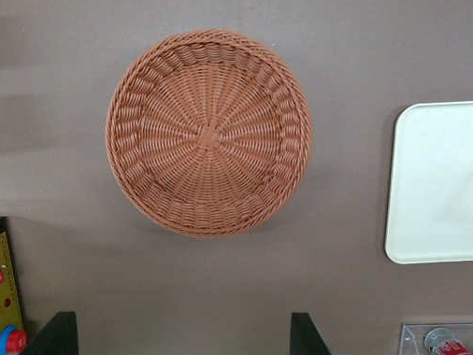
What's the z-distance of the basket from the camera?
(a) 0.55 meters (b) 1.18 meters (c) 2.53 meters
Answer: (a) 0.55 meters
Could a parallel gripper set to 0.5 meters close around the basket?
(a) No (b) Yes
Answer: (b) Yes
